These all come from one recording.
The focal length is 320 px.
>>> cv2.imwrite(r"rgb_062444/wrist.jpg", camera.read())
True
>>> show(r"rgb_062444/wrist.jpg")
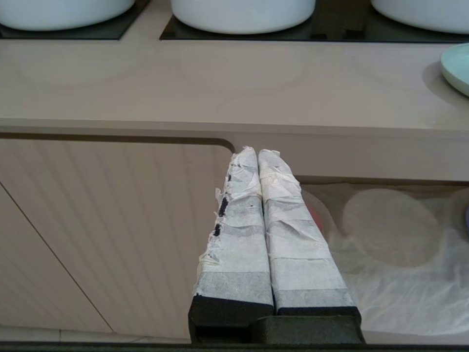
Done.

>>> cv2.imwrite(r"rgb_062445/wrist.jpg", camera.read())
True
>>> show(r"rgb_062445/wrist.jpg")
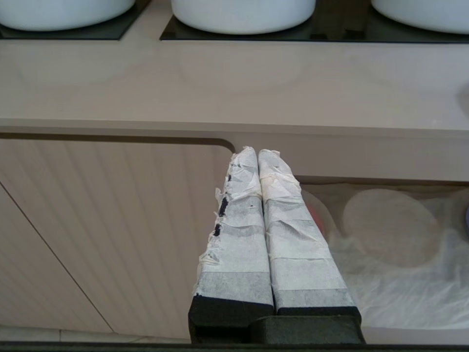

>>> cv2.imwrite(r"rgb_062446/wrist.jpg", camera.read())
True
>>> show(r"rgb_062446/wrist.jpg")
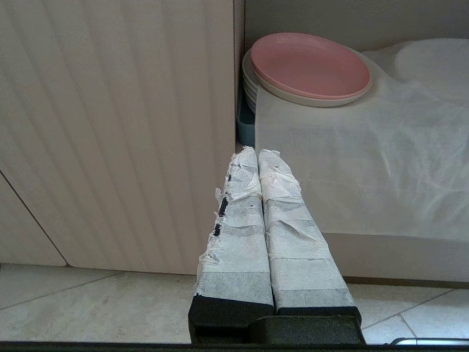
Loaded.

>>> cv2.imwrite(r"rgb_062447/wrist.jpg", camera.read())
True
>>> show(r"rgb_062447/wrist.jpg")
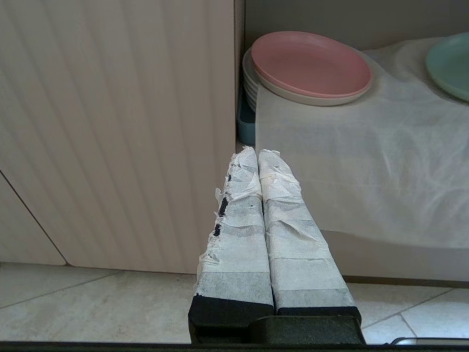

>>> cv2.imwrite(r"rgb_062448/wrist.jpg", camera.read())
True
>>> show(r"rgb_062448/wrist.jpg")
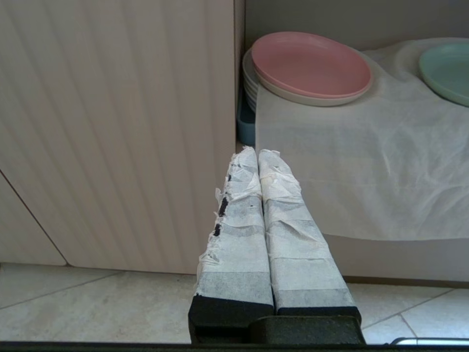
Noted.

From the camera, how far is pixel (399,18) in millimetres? I'd estimate 661 mm.
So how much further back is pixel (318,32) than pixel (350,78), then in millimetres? Around 178 mm deeper.
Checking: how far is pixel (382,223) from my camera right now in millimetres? Approximately 553 mm.
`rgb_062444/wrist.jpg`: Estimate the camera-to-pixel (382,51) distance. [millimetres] About 575 mm.
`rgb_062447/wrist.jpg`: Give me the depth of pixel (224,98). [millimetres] The camera is 405 mm from pixel (224,98).
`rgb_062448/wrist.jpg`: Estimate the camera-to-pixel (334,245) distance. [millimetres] I'd say 634 mm.
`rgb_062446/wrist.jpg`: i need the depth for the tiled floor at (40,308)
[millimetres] 690 mm.
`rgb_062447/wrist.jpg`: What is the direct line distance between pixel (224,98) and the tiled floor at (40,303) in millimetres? The distance is about 636 mm.
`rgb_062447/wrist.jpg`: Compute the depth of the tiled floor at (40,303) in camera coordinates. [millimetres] The tiled floor at (40,303) sits about 694 mm away.
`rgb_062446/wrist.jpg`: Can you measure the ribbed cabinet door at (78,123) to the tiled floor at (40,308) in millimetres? Roughly 494 mm in a straight line.
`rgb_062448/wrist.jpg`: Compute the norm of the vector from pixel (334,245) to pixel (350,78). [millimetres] They're about 318 mm apart.
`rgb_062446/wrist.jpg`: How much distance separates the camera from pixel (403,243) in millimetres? I'd say 614 mm.
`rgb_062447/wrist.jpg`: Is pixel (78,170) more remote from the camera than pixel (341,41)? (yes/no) No.
